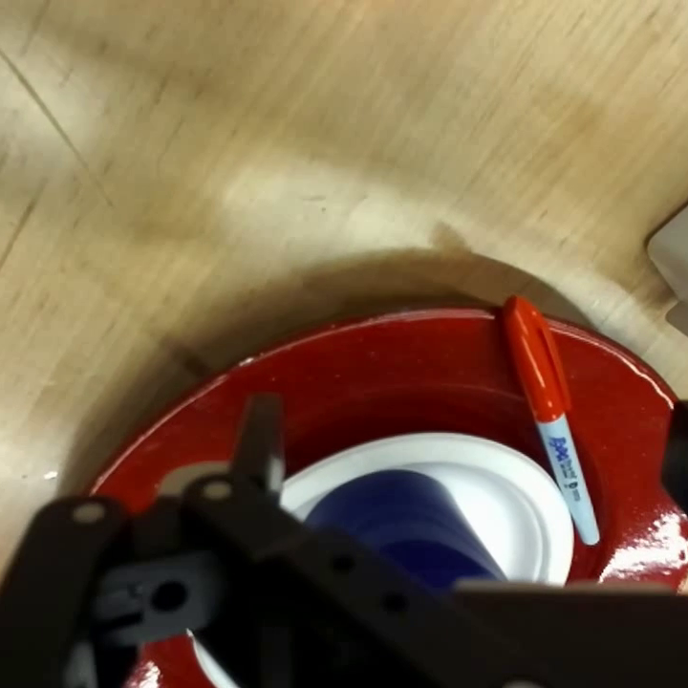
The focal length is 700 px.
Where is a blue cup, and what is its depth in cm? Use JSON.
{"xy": [393, 507], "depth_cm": 24.0}
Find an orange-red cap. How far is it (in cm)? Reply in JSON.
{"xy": [528, 335], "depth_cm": 21.3}
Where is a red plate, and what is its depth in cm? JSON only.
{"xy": [397, 374], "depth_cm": 22.2}
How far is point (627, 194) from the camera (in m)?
0.231
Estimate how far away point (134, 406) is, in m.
0.225
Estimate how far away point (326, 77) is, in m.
0.191
